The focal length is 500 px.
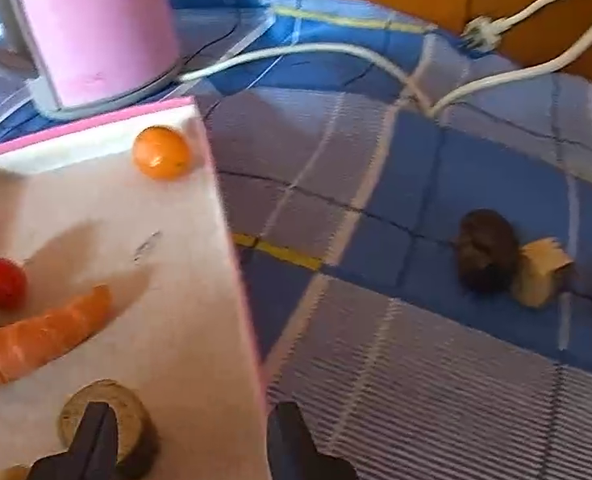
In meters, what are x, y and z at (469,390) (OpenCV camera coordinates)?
(0.080, 0.064, 0.205)

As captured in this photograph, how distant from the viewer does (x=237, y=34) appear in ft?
1.517

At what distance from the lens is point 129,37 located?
344 millimetres

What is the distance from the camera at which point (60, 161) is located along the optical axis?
1.042 ft

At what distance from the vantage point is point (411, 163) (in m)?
0.308

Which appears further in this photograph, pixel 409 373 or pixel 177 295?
pixel 177 295

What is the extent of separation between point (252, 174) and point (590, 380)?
22.5 cm

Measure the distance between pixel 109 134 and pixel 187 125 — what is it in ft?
0.184

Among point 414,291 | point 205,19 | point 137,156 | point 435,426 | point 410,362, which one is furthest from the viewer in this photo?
point 205,19

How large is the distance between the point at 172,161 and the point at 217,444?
0.171 metres

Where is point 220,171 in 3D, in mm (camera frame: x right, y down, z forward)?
(-46, -43, 307)

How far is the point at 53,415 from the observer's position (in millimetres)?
186

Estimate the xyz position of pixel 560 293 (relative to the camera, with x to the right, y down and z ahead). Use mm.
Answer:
(147, 25, 244)

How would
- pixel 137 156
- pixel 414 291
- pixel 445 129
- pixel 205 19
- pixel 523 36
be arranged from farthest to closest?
1. pixel 205 19
2. pixel 523 36
3. pixel 445 129
4. pixel 137 156
5. pixel 414 291

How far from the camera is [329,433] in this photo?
0.621ft

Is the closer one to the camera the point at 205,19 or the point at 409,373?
the point at 409,373

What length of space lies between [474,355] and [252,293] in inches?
4.40

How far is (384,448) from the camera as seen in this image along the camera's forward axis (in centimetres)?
18.5

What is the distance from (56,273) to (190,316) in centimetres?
8.6

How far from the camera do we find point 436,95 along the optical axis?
0.381m

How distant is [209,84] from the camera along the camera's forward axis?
15.37 inches

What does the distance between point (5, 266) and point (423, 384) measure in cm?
21.3

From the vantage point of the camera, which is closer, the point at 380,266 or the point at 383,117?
the point at 380,266
